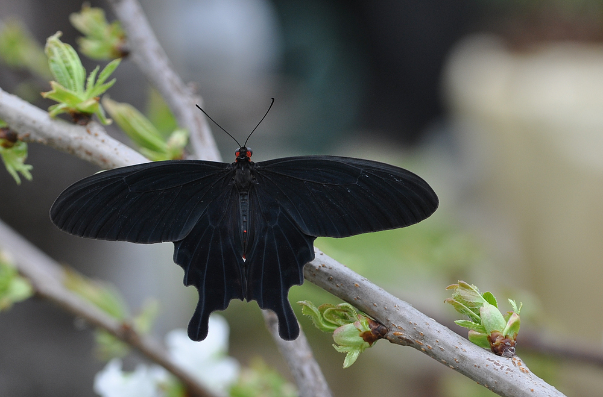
Can I get the width of the young green leaves at (75, 82)?
Answer:
2.1 cm
How long is the green leaf at (146, 132), measured along its longest visible side?
1: 2.6 cm
2: 4.3 cm
3: 7.2 cm
4: 12.0 cm
Answer:
1
How far away from the viewer does the young green leaves at (75, 82) sit?
1: 11.8 cm
2: 29.9 cm
3: 47.5 cm
4: 18.8 cm
Answer:
4
